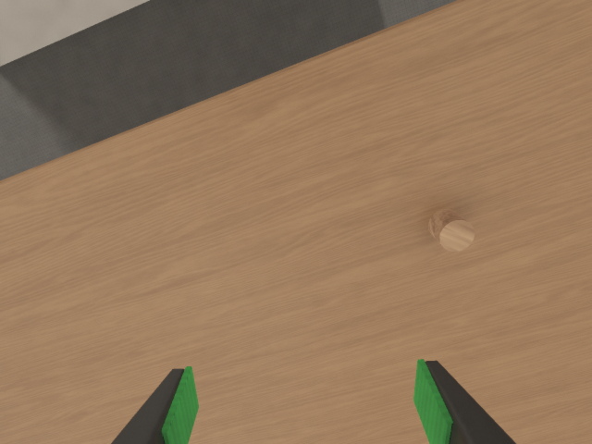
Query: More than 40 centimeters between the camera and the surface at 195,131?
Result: Nope
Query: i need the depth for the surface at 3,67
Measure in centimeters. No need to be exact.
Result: Approximately 113 centimeters.
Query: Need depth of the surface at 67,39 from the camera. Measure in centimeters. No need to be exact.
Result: Estimated at 110 centimeters.
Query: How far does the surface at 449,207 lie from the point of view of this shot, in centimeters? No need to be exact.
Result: About 29 centimeters.
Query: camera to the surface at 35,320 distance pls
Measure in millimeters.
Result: 333 millimeters.
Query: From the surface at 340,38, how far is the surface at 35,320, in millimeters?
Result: Just about 1065 millimeters.
